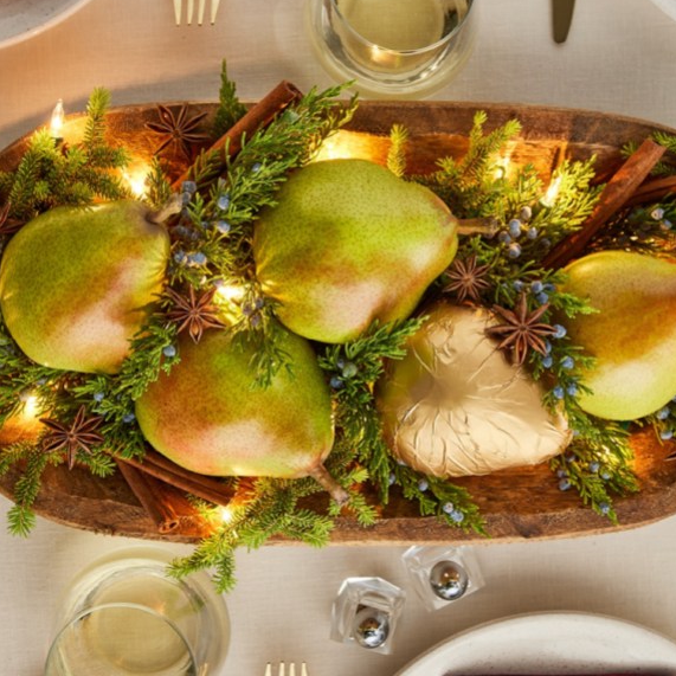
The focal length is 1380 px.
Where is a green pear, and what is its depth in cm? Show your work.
Position in the image: (352, 249)
Edge pixels: (257, 275), (484, 225)
Size in the image = sqrt((484 - 257)^2 + (275 - 225)^2) = 232 px
Physical size: about 10.3 cm
Distance = focal length * physical size / size in the image = 1380 * 10.3 / 232 = 61.3 cm
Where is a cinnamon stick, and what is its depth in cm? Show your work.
Position in the image: (607, 203)
Edge pixels: (552, 268), (657, 143)
Size in the image = sqrt((657 - 552)^2 + (268 - 143)^2) = 163 px
Physical size: about 7.8 cm
Distance = focal length * physical size / size in the image = 1380 * 7.8 / 163 = 66.0 cm
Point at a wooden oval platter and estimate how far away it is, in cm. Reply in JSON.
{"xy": [397, 521], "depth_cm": 64.8}
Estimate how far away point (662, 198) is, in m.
0.67
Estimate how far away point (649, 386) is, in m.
0.64
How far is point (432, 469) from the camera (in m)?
0.65
